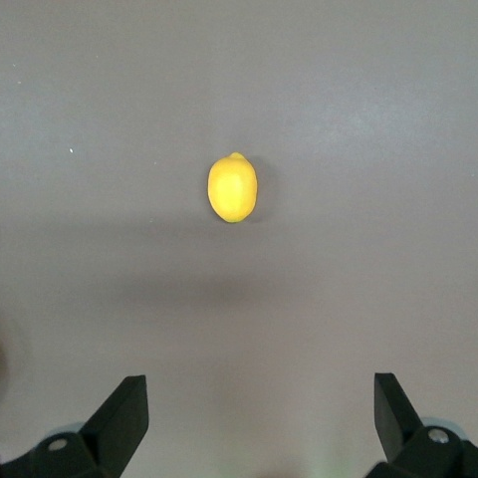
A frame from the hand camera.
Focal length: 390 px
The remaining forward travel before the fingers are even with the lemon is 34 cm.
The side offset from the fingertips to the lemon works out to 6 cm left.
